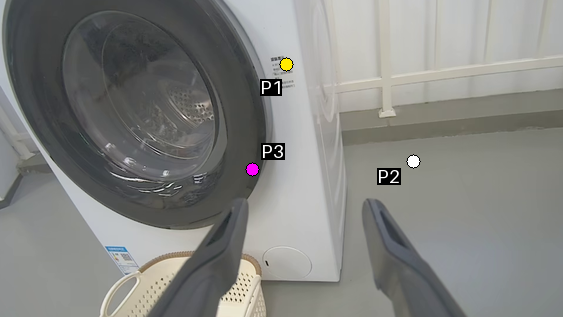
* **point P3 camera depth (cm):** 46.0
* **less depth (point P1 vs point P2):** point P1
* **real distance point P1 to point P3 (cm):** 16.8
